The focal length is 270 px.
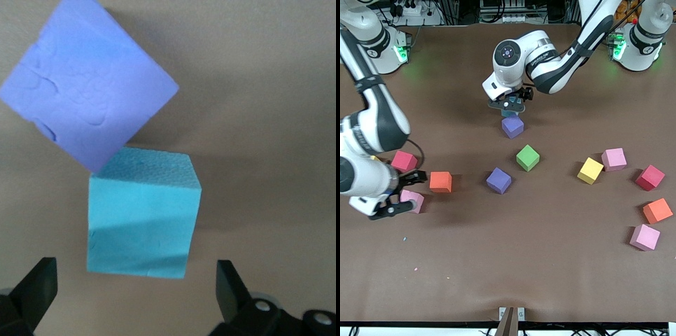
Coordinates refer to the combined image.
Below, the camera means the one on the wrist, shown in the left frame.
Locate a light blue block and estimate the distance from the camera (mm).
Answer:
(141, 214), 141 mm

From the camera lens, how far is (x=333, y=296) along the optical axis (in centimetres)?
25.5

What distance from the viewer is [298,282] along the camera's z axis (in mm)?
246

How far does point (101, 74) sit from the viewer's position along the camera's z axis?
11.4 cm

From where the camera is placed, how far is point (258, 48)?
0.171 meters

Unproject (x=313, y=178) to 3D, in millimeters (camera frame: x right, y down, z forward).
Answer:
(108, 8, 207)

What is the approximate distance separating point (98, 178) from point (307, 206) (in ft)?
0.550

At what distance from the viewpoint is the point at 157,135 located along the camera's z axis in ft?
0.612

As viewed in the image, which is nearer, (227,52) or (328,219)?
(227,52)

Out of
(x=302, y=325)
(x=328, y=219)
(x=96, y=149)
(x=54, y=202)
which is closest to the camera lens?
(x=302, y=325)

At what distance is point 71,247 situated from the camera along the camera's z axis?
0.217 metres

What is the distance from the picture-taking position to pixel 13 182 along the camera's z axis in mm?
193

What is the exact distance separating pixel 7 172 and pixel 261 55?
0.190m

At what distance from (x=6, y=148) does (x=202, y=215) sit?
0.496ft

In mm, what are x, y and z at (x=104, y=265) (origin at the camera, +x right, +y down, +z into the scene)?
(-36, 56, 152)

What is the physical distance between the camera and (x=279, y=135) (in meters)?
0.193

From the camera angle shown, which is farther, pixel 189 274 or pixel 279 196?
pixel 189 274

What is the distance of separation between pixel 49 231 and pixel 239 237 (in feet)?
0.502
